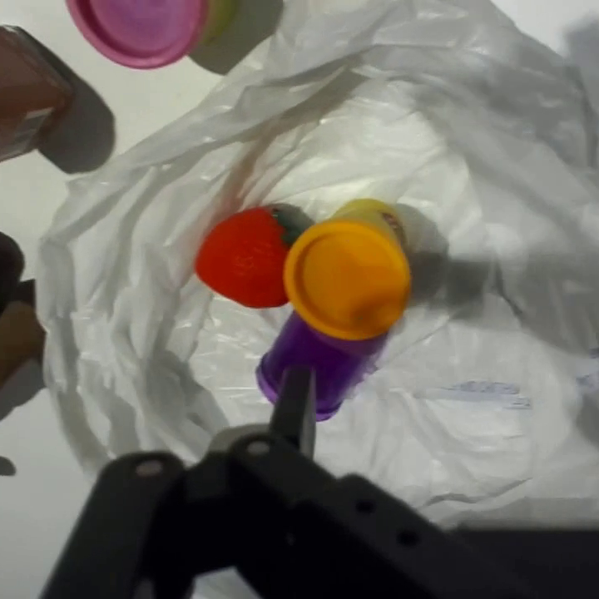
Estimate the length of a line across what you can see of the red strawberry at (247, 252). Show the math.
True size ~ 4.4 cm
Edges: (237, 302), (257, 206)
Size in pixels = sqrt((257 - 237)**2 + (302 - 206)**2) = 98 px
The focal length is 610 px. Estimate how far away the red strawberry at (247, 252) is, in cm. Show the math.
Depth = focal length * true size / size in pixels = 610 * 4.4 / 98 = 27.4 cm
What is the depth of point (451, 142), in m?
0.26
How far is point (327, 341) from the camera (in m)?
0.27
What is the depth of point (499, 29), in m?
0.18
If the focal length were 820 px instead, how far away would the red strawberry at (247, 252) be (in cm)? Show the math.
Depth = focal length * true size / size in pixels = 820 * 4.4 / 98 = 36.8 cm
